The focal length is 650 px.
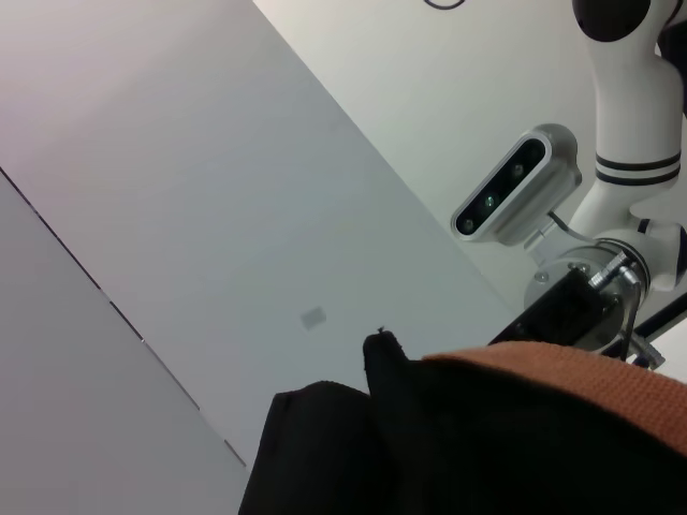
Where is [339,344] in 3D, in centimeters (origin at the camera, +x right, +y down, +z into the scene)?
(0.4, 10.9, 84.2)

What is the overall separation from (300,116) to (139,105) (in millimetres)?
219

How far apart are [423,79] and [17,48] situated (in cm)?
125.0

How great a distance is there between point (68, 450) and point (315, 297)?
337 millimetres

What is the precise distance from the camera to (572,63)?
1.834 metres

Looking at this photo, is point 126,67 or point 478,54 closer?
point 126,67

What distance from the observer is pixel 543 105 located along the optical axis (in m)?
1.863

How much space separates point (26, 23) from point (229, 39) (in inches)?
11.31

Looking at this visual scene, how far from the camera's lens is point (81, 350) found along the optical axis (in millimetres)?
782

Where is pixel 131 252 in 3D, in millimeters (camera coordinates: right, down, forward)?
(-274, -11, 880)

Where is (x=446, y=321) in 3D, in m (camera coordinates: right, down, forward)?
(0.138, 0.076, 0.825)

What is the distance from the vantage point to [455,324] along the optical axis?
82.4 centimetres

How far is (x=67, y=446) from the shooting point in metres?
0.650

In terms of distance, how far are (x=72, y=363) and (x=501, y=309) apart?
1.680 ft

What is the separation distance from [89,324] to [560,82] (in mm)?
1500

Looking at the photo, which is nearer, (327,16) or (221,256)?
(221,256)

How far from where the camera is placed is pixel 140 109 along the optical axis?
88.0cm

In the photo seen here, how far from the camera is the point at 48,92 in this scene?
2.944 ft

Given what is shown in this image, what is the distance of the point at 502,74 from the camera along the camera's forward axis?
6.159 feet

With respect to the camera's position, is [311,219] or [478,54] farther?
[478,54]

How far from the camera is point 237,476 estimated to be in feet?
2.760
